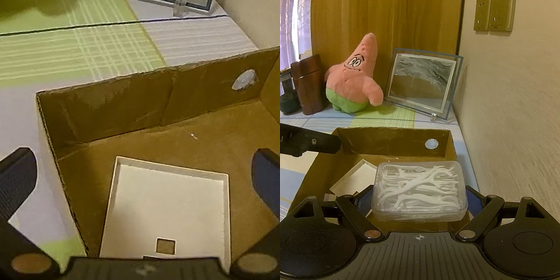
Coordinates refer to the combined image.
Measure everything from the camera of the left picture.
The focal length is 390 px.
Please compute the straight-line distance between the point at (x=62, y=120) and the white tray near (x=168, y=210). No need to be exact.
The distance is about 10 centimeters.
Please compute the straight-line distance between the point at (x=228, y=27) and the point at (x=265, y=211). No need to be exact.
The distance is about 24 centimeters.
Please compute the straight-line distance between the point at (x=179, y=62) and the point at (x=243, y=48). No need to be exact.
The distance is about 9 centimeters.
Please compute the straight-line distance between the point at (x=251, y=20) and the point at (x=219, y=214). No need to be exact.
The distance is about 25 centimeters.
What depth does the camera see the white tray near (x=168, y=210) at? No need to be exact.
Estimated at 27 centimeters.
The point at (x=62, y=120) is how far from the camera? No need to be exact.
26 centimeters, roughly.
